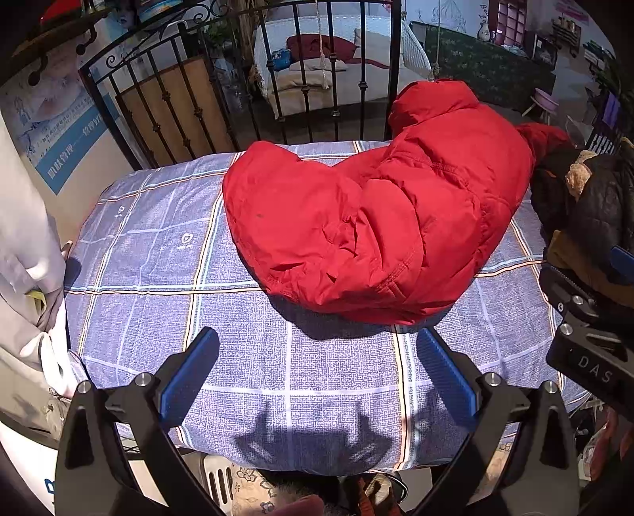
point (298,364) vs point (127,312), which is further away
=> Point (127,312).
Tell me which of point (161,332) and point (343,246) sits nearer to the lens.
=> Point (343,246).
Measure how far point (298,364) and point (343,246) are from each other. Report lengths in cm.
=> Around 16.2 centimeters.
How do point (352,389) and point (161,179) compare, which is closer to the camera?
=> Point (352,389).
Has point (219,158) got more than 82 centimeters of space between it and the camera? Return a boolean.
=> False
